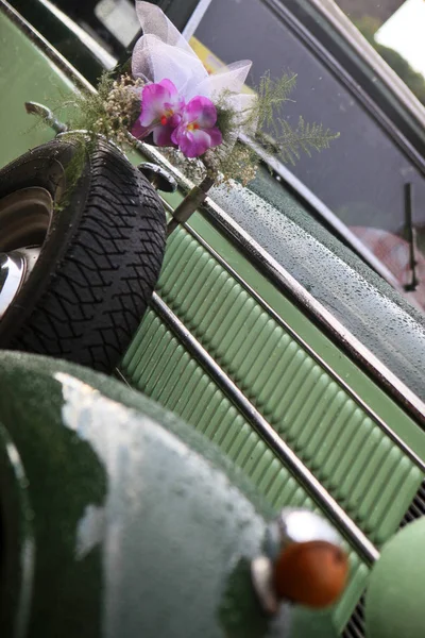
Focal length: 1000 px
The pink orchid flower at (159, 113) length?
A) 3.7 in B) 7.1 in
A
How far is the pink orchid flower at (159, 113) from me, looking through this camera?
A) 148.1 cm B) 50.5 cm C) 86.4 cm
A
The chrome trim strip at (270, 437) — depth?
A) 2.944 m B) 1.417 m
B
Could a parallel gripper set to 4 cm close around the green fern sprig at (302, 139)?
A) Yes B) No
B
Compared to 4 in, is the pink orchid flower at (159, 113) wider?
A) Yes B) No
B
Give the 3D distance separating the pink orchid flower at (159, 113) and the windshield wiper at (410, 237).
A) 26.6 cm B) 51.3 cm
B
